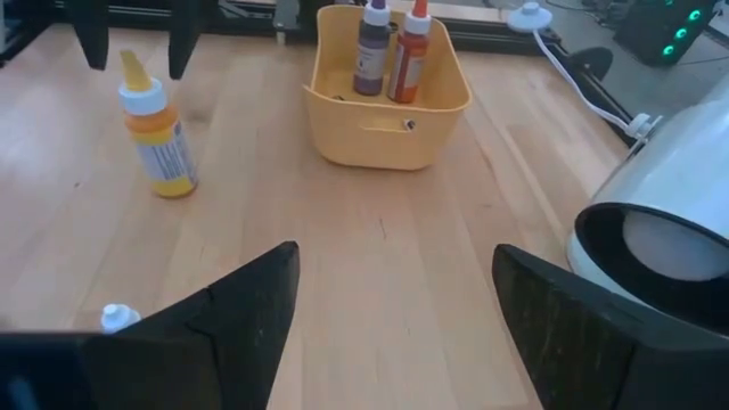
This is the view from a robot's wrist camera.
Straight-line distance from the fingertips of the gripper to the purple bottle seen at (x=370, y=46): greater than 130 millimetres? Return a boolean. true
For the yellow-orange dropper bottle seen at (x=154, y=130) to end up at the yellow tray seen at (x=387, y=125), does it shift right or left? right
With respect to the image's vertical axis, is the purple bottle seen at (x=370, y=46) displaced down or up from the yellow tray seen at (x=387, y=125)? up
To drag the yellow-orange dropper bottle seen at (x=154, y=130) across to the purple bottle seen at (x=370, y=46), does it go up or down in the image? up
camera-relative depth of the purple bottle seen at (x=370, y=46) versus the yellow-orange dropper bottle seen at (x=154, y=130): farther or closer? farther
